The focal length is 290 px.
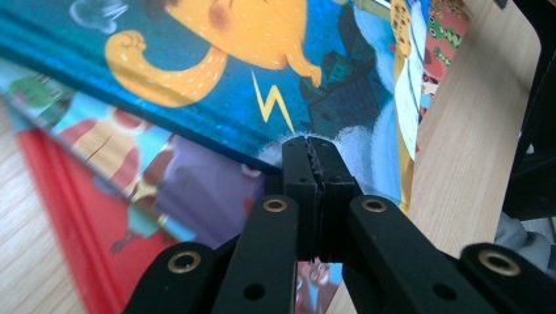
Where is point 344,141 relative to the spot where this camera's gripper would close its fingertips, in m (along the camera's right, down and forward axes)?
(0.018, -0.008, 0.009)

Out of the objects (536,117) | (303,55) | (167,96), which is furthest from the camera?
(536,117)

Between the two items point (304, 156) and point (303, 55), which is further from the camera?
point (303, 55)

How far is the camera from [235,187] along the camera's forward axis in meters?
0.107

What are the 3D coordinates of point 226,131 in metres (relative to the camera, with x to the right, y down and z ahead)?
(-0.020, -0.010, 0.108)

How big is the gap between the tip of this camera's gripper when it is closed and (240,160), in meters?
0.024

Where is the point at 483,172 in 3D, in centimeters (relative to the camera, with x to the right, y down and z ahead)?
(15.4, 1.1, 21.2)

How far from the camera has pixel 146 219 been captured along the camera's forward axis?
3.92 inches

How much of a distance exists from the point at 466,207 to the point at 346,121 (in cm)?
13.1

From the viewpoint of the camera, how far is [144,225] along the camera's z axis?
0.325 feet

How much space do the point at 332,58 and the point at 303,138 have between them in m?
0.050

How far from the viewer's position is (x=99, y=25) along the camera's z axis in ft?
0.324

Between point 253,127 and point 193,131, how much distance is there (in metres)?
0.022

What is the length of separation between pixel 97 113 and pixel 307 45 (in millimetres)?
88

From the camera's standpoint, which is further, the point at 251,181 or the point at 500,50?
the point at 500,50

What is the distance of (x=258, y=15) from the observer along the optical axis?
4.29 inches

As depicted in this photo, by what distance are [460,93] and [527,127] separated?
9.5 cm

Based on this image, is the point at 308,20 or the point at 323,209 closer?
the point at 323,209

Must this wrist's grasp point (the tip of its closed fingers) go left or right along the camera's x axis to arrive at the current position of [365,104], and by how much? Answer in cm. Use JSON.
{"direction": "right", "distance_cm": 3.1}

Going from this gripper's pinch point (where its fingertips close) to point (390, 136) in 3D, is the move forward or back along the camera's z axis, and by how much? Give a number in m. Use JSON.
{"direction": "forward", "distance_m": 0.034}

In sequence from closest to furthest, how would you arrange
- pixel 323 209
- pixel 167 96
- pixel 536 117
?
pixel 323 209, pixel 167 96, pixel 536 117

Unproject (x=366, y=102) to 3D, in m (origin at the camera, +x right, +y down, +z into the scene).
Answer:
(0.042, -0.026, 0.137)

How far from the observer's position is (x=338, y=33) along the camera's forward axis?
0.144 m

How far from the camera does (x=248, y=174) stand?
109 mm

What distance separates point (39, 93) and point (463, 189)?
235 millimetres

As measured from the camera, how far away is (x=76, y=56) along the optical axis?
0.305ft

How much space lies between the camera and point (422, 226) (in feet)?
0.562
